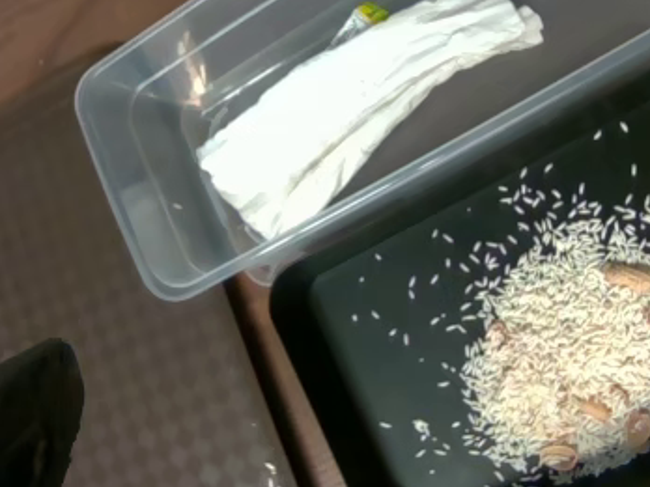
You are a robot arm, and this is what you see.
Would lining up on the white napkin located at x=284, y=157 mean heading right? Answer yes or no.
no

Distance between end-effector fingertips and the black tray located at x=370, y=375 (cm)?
28 cm

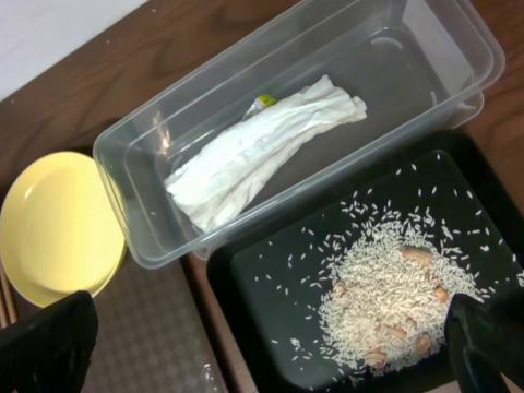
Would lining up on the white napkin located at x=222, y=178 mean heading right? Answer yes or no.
no

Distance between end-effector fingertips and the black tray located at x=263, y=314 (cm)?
28 cm

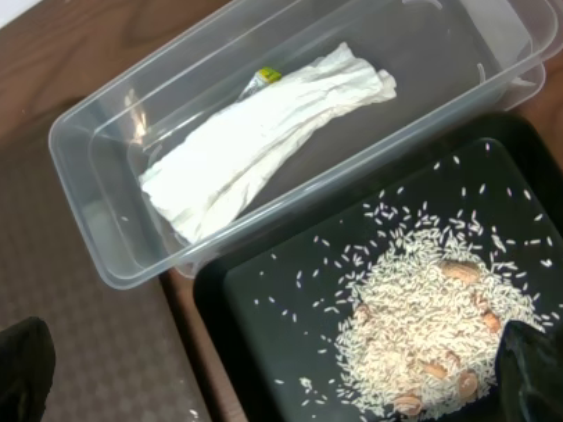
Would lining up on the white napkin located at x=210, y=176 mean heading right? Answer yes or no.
no

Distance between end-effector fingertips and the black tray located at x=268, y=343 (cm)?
28 cm

